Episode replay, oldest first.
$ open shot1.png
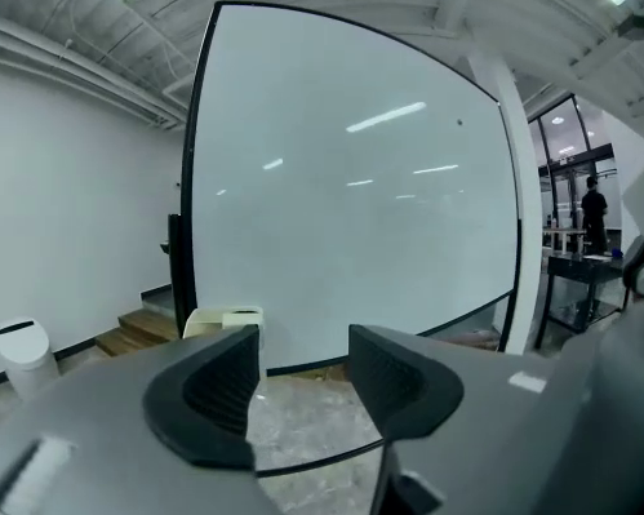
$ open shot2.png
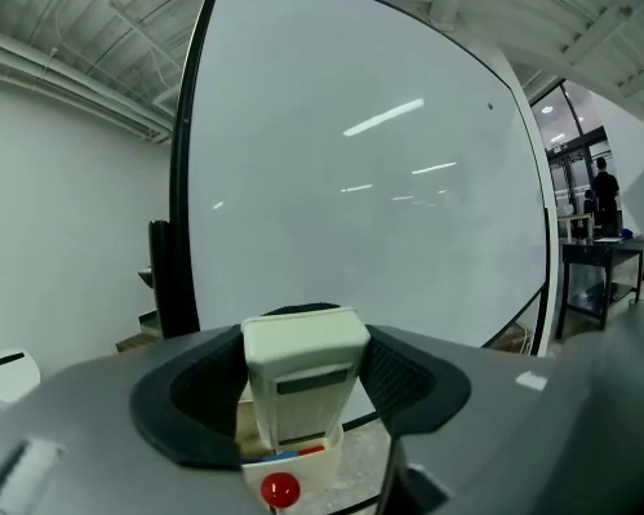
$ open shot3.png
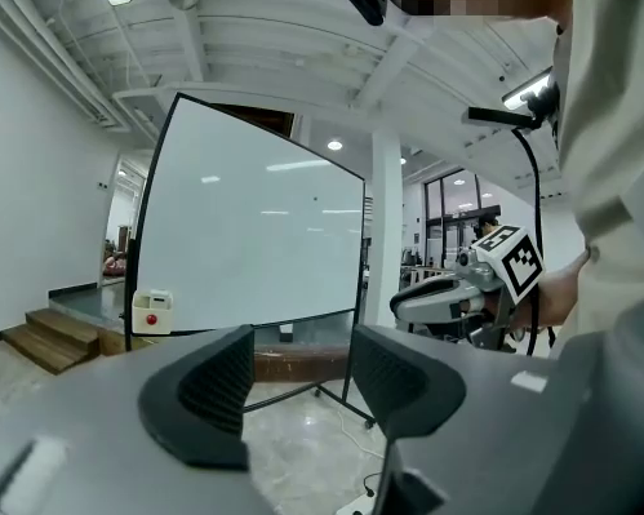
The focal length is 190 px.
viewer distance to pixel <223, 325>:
28 in
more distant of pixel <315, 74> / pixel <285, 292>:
pixel <315, 74>
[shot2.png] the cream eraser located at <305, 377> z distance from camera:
3 in
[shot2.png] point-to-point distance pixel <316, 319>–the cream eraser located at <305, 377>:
1 in
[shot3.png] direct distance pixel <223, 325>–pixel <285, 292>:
12 in
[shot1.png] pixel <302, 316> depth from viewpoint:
15 in
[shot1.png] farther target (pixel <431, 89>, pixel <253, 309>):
pixel <431, 89>
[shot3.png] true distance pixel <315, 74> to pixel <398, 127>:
43 in
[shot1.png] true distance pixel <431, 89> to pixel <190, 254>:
30 in
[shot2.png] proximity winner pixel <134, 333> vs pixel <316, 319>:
pixel <316, 319>
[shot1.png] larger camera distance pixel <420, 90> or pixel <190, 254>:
pixel <420, 90>
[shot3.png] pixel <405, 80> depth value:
56 in
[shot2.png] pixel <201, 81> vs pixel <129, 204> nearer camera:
pixel <201, 81>
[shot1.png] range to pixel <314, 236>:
14 in
